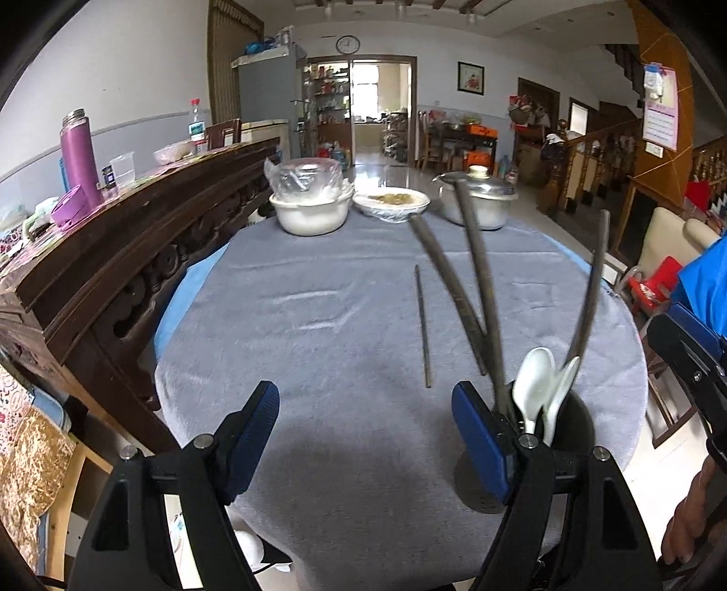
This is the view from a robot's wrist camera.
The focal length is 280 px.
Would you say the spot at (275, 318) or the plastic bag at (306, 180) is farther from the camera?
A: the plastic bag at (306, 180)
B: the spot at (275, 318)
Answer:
A
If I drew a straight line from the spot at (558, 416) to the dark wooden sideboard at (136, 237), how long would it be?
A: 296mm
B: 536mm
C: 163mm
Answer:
B
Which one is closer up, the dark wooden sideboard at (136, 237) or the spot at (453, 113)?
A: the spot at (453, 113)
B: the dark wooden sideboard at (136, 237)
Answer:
B
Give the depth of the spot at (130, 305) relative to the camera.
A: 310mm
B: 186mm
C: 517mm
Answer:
A
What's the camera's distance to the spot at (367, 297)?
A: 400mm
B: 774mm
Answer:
A
